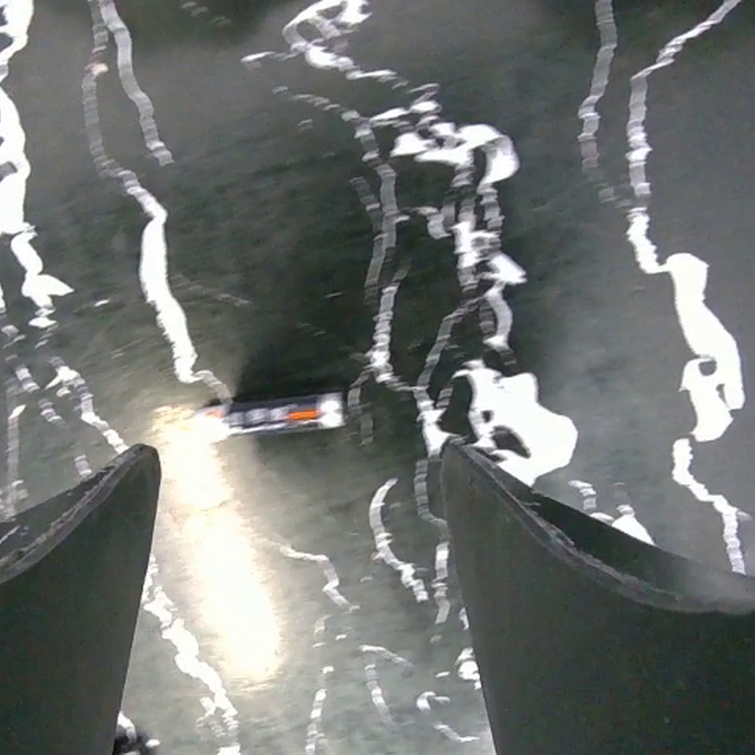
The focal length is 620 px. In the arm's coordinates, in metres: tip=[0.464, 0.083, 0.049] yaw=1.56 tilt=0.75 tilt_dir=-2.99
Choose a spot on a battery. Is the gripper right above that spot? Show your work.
Battery: at (305, 412)
Spot straight below the gripper: (322, 432)
Error right in the image ≈ -0.003 m
Error up in the image ≈ 0.007 m
Image right, in the arm's axes = (cos(yaw), sin(yaw)) = (cos(1.56), sin(1.56)) = (0.011, 1.000)
Image up, in the arm's axes = (-sin(yaw), cos(yaw)) = (-1.000, 0.011)
Move = error right × image right + error up × image up = -0.003 × (0.011, 1.000) + 0.007 × (-1.000, 0.011) = (-0.007, -0.003) m
Target = tip + move = (0.464, 0.083) + (-0.007, -0.003) = (0.457, 0.080) m
Length of the move = √((-0.007)² + (-0.003)²) = 0.008 m
Lined up (within 0.02 m)? 0.008 < 0.02, so yes
